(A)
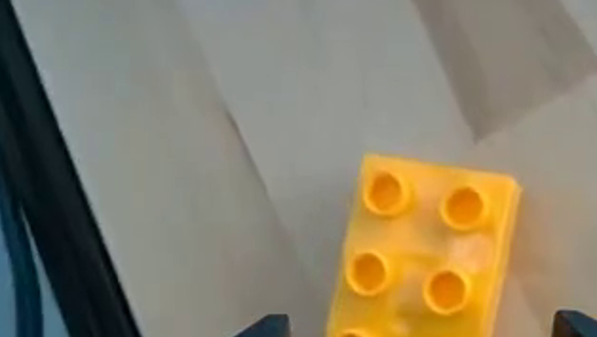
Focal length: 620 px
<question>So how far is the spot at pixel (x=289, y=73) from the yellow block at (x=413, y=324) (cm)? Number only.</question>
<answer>7.3</answer>
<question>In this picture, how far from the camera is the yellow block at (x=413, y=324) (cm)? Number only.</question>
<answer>11.4</answer>
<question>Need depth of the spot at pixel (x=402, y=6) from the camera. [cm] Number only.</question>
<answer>14.8</answer>
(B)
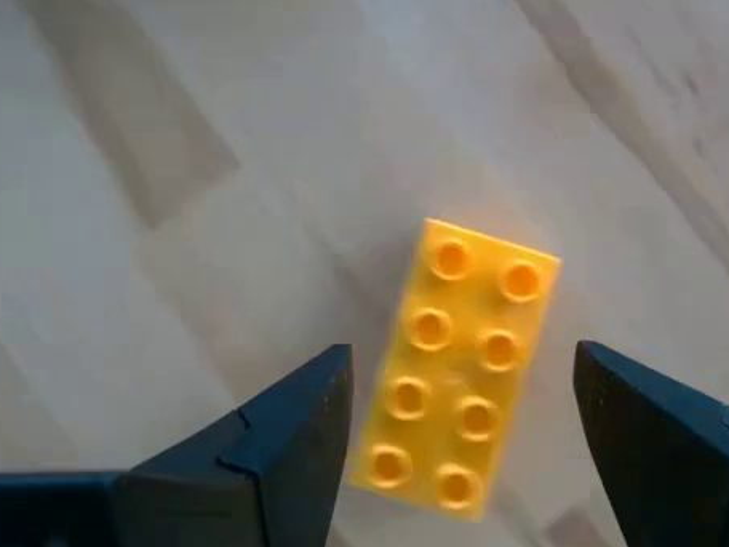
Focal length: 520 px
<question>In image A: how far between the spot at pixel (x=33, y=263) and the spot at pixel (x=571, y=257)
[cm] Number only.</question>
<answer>14.6</answer>
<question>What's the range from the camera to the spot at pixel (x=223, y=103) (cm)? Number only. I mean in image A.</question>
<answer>16.5</answer>
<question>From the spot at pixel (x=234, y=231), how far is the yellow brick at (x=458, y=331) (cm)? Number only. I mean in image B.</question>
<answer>6.4</answer>
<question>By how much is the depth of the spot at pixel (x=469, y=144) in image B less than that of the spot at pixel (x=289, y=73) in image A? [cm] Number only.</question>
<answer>2.6</answer>
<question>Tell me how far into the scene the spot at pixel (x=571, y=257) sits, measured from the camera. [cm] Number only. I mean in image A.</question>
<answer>12.2</answer>
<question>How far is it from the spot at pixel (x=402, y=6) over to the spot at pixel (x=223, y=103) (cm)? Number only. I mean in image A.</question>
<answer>5.1</answer>
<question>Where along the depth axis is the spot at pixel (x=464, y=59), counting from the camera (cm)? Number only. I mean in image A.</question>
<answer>14.0</answer>
